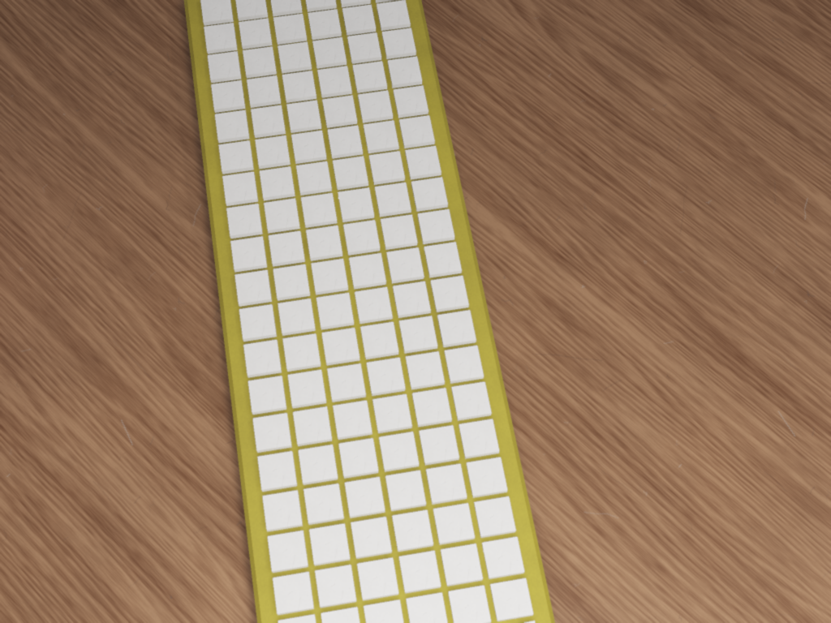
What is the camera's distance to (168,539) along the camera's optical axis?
57.4 centimetres

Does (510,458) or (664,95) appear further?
(664,95)

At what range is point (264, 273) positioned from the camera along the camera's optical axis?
2.006 ft

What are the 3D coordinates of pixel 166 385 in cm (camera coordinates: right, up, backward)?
(-12.2, -3.6, -60.5)

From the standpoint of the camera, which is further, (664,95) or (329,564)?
(664,95)

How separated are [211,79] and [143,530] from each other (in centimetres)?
24.1

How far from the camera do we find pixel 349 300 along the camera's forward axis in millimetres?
606

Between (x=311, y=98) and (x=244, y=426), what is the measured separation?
185 millimetres

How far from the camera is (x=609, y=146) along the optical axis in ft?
2.177

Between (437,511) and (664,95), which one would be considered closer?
(437,511)

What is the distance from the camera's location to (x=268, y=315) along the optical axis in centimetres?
60.2

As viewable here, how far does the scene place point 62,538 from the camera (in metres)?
0.573

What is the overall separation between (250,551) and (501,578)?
11.4 cm

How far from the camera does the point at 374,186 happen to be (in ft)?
2.087

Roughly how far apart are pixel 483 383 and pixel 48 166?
10.27 inches

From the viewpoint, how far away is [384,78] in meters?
0.660

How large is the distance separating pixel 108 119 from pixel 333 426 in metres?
0.220

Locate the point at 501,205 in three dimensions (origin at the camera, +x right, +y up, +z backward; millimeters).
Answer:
(45, 56, -648)

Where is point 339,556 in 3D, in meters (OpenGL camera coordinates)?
(-0.034, -0.110, -0.554)

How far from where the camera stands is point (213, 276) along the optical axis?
62.9 cm

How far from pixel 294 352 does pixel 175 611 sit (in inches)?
5.17
